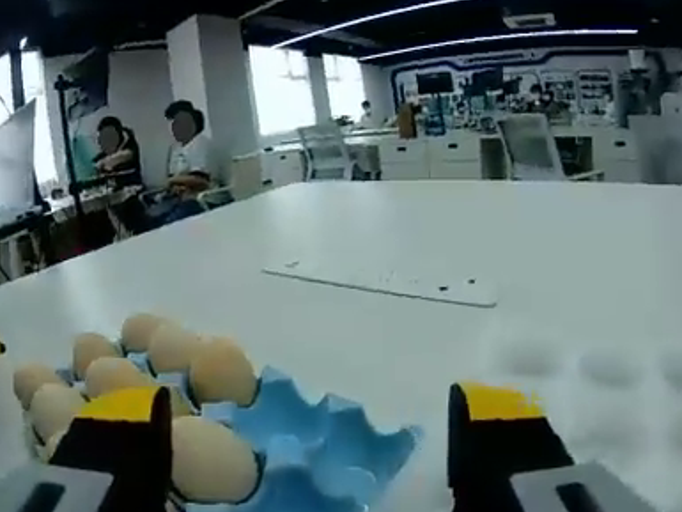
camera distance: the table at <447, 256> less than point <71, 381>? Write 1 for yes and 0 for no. 0
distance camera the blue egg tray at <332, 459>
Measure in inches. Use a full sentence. From where the picture was taken, the blue egg tray at <332, 459> is about 6.2 in away.
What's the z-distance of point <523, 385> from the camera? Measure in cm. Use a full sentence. The distance from the camera to point <523, 385> is 21.1 cm.
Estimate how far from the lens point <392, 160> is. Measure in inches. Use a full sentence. From the lens, point <392, 160> is about 106.0 in away.
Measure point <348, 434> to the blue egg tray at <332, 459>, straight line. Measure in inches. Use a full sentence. The segment joining point <348, 434> and the blue egg tray at <332, 459> has a length of 0.7 in.
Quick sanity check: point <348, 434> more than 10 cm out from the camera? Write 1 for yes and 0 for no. 1
